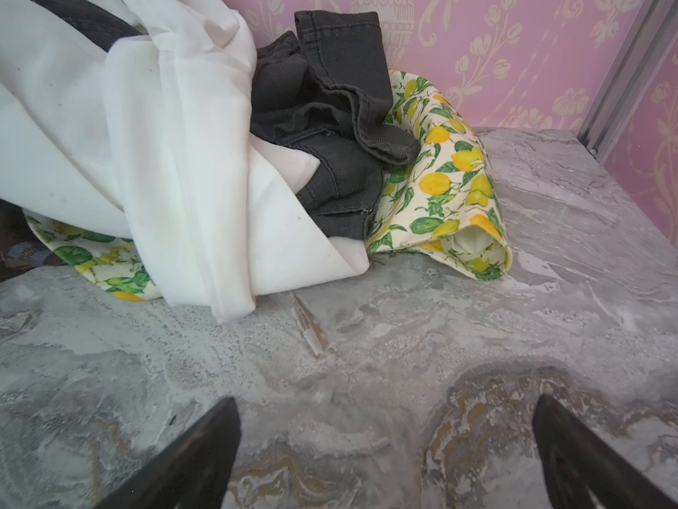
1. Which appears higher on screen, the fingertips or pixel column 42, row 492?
the fingertips
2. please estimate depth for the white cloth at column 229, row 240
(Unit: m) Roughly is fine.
0.16m
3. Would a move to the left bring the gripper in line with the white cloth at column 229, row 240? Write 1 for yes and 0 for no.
1
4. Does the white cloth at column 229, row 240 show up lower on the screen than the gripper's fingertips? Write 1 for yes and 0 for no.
0
